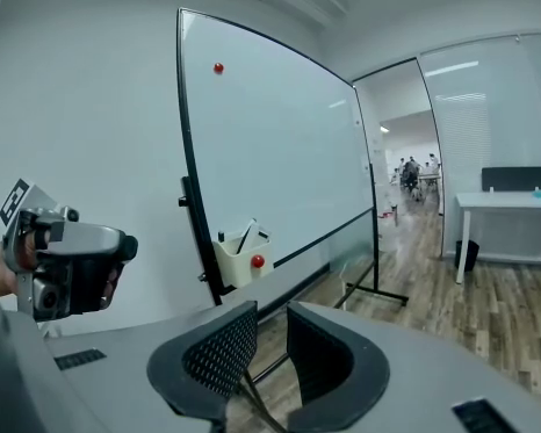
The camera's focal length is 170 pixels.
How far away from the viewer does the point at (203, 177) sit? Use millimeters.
448 millimeters.

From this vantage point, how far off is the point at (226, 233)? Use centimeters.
49.6 centimeters.

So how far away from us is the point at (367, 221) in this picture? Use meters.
2.149 meters.

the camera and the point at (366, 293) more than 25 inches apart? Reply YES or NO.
YES.

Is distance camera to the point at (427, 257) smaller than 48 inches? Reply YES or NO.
NO.

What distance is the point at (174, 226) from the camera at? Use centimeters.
104.1 centimeters.

